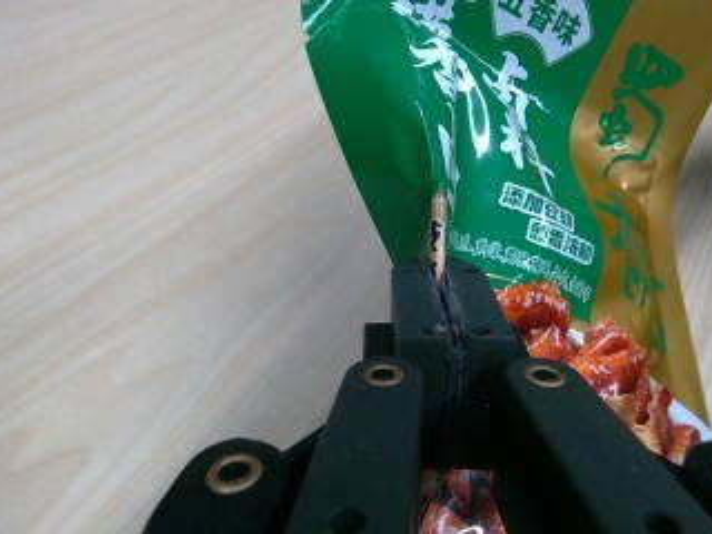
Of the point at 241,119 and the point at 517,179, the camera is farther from the point at 241,119.
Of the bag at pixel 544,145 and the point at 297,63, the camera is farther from the point at 297,63.
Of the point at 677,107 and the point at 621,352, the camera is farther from the point at 677,107.
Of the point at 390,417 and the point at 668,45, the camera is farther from the point at 668,45.
